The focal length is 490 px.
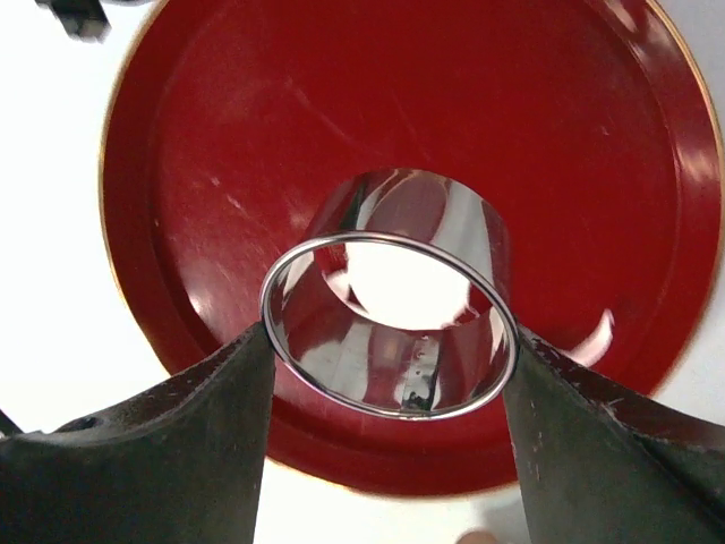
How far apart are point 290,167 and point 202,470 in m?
0.19

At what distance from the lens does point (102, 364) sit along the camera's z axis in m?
0.33

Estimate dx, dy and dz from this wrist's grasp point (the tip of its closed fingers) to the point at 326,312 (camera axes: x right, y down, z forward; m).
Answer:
(-0.020, -0.005, 0.005)

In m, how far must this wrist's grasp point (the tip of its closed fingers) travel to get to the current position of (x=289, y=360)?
0.03

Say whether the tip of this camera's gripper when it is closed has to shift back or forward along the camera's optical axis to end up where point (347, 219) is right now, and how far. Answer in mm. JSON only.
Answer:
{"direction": "back", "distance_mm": 35}

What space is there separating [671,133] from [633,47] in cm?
4.2

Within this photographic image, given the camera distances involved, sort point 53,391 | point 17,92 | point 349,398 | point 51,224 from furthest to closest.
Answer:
point 53,391, point 51,224, point 17,92, point 349,398

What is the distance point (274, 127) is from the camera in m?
0.25

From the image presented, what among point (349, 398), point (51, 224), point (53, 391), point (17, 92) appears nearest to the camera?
point (349, 398)

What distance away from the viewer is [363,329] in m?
0.16

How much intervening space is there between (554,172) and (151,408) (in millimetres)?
206

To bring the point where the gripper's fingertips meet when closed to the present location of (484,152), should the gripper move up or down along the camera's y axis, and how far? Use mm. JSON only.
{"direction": "up", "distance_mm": 76}

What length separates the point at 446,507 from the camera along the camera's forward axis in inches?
12.32

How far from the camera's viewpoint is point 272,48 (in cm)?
23.7

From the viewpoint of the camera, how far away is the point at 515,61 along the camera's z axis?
8.52 inches

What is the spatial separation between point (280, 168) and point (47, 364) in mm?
223

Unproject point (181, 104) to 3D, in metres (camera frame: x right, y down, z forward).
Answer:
(-0.092, -0.086, 0.255)

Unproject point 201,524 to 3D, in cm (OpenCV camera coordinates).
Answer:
(-2.7, 4.3, 8.4)

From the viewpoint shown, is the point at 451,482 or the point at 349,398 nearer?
the point at 349,398

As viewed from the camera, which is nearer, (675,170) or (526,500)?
(526,500)

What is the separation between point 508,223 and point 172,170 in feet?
0.59

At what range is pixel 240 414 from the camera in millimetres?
104

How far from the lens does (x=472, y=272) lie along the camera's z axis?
0.353 feet

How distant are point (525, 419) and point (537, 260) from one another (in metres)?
0.15

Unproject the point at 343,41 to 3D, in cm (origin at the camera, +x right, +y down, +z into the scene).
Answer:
(-0.8, -10.8, 22.9)

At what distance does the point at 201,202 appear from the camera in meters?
0.27
